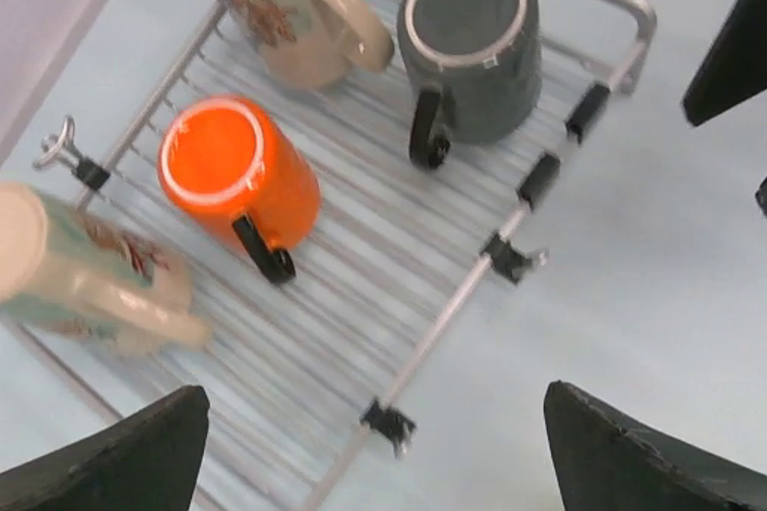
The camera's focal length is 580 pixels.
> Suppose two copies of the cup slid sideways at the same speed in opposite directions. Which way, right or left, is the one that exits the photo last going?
Right
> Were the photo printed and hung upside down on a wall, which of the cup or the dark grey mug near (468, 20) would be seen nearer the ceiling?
The cup
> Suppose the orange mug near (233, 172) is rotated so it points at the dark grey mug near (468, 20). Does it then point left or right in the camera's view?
Right
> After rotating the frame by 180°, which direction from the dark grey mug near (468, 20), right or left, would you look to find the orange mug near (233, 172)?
Right
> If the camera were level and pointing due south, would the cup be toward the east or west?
East
